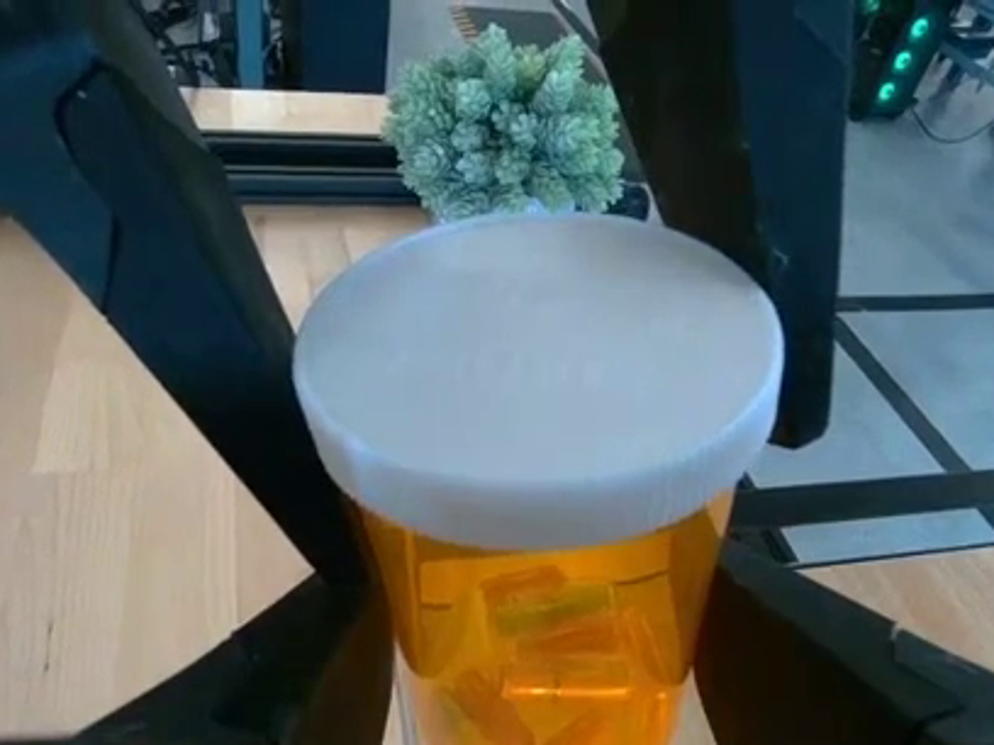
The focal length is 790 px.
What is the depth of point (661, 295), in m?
0.086
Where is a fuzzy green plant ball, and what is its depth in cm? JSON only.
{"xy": [498, 130], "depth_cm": 45.8}
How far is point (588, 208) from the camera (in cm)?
49.1
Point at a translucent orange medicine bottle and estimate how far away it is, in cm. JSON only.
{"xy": [542, 351], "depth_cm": 8.0}
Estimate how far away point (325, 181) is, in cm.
56.9
